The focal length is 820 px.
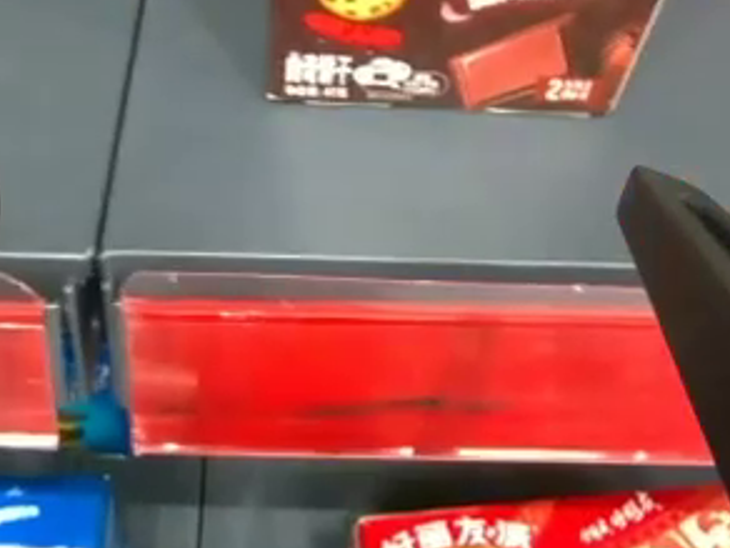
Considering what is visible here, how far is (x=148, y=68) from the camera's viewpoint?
0.21 meters

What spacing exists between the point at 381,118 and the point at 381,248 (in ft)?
0.13

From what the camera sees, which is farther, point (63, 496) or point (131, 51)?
point (63, 496)

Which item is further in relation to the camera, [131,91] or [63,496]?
[63,496]

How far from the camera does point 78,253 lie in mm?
174

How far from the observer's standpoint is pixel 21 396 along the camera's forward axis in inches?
7.36

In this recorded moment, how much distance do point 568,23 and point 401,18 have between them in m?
0.04

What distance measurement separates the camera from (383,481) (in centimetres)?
56.8

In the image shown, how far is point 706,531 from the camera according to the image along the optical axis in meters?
0.49

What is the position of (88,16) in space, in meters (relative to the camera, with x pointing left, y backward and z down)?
(0.080, -0.225, -0.075)

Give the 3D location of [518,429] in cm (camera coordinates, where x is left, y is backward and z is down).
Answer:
(-3.5, -19.8, 3.5)

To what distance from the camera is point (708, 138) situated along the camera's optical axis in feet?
0.70

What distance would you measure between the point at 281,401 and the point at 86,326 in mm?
48

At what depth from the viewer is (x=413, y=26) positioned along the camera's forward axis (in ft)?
0.63

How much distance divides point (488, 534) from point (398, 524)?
4.9 cm

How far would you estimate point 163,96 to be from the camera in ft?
0.67

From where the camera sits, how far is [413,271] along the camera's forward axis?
7.11 inches

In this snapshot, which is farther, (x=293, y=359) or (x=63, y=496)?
(x=63, y=496)

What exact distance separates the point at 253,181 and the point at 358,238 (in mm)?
29

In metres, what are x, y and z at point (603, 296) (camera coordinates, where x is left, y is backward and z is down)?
(-0.050, -0.182, 0.004)

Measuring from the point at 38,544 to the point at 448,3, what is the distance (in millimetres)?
352
